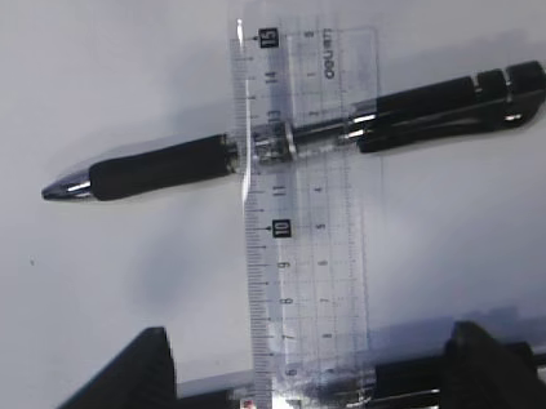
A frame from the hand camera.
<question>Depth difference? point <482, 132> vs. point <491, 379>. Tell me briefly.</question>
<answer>I'd say 7.2 cm.</answer>
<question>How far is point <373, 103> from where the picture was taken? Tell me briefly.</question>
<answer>Maybe 16.5 cm.</answer>
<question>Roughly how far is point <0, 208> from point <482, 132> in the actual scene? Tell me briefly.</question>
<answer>My estimate is 14.0 cm.</answer>
